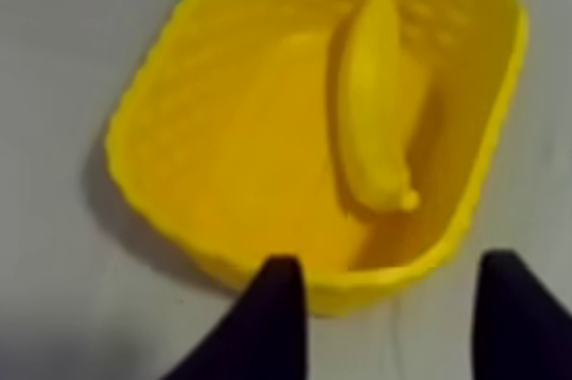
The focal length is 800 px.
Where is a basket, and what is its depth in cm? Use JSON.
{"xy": [200, 140], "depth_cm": 49.8}
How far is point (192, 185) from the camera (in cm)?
48.8
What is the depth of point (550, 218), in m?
0.52
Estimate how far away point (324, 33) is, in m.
0.57
